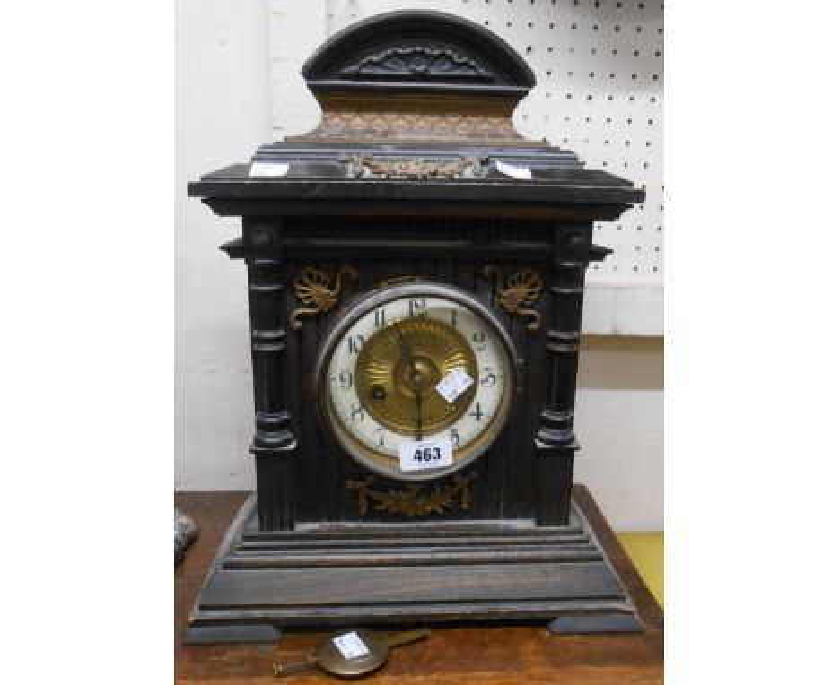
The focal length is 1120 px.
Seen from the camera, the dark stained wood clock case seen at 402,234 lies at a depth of 76.4 cm.
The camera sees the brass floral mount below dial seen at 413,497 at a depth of 80.5 cm.
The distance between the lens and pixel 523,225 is 76.8 cm.
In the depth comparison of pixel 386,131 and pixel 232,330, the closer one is pixel 386,131.
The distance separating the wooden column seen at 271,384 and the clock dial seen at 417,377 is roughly 10.1 cm.
